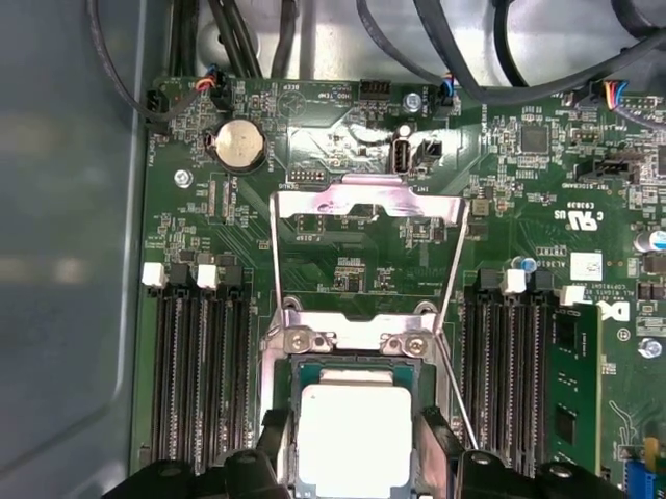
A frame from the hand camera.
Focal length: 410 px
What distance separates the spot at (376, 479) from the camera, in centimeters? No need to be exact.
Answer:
Approximately 16 centimeters.
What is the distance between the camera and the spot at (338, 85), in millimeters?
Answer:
Approximately 174 millimeters.
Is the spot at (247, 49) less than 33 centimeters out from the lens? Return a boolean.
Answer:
True
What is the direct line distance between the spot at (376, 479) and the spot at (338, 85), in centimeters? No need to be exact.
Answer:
Approximately 16 centimeters.
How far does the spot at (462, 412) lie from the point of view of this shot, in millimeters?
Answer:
Approximately 165 millimeters.
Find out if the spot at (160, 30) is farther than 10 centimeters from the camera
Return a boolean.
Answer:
True
